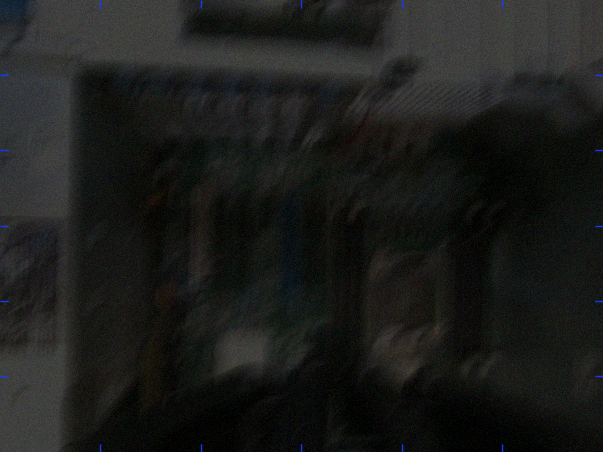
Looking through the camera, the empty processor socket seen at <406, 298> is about 36 centimeters away.
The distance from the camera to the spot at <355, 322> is 35 centimeters.
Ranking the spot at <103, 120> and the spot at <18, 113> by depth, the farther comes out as the spot at <103, 120>.
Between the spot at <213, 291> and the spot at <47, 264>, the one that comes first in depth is the spot at <47, 264>.
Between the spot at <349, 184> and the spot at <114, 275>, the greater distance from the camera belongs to the spot at <349, 184>.
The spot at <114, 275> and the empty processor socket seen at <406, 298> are 26 centimeters apart.
